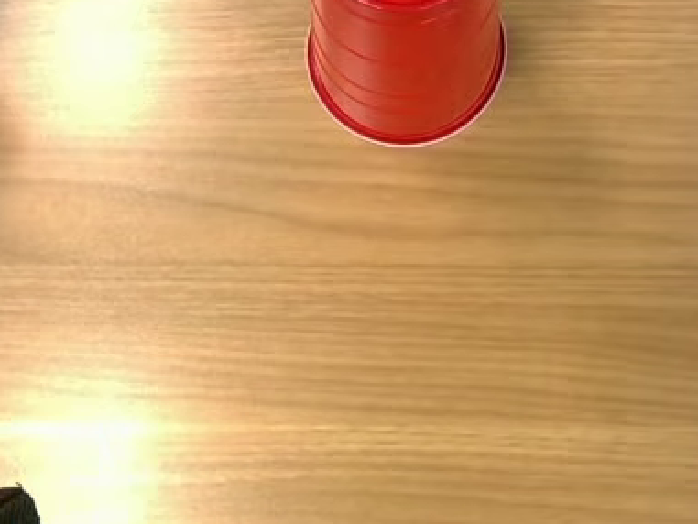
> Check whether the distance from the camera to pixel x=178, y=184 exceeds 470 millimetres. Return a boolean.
false
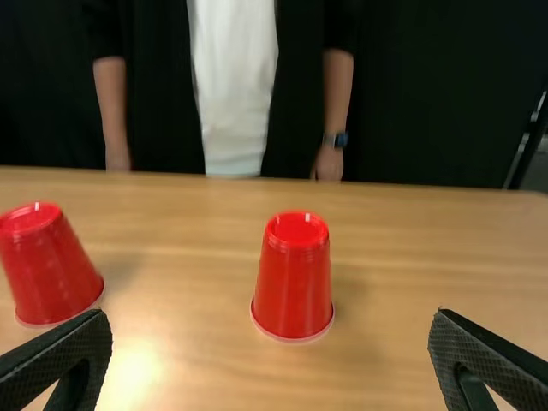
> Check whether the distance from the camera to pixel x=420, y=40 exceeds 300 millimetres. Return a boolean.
true
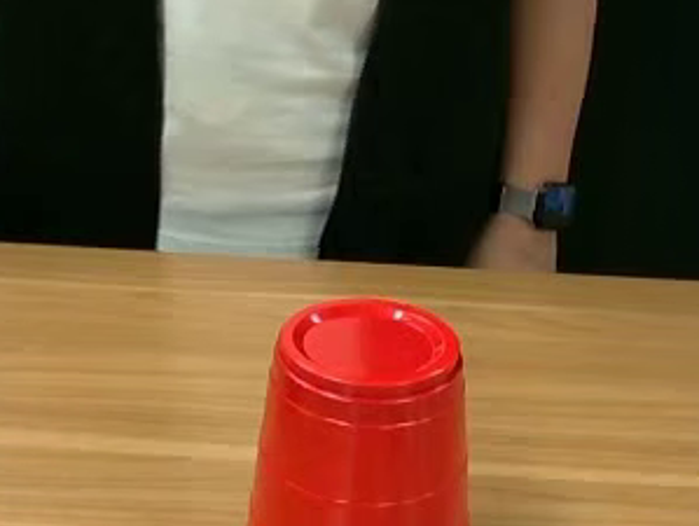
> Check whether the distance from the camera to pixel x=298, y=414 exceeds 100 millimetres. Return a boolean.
true
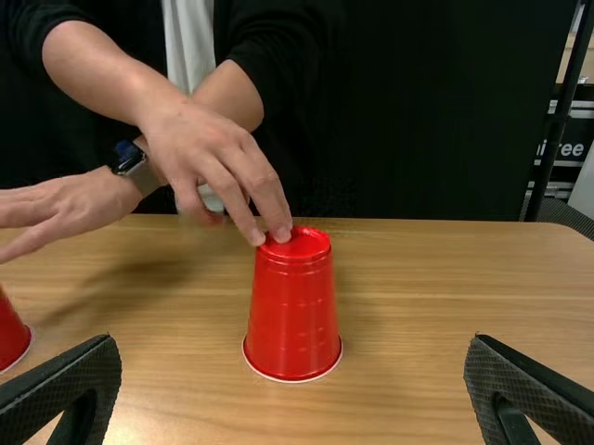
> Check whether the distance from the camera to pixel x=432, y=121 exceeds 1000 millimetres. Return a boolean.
false
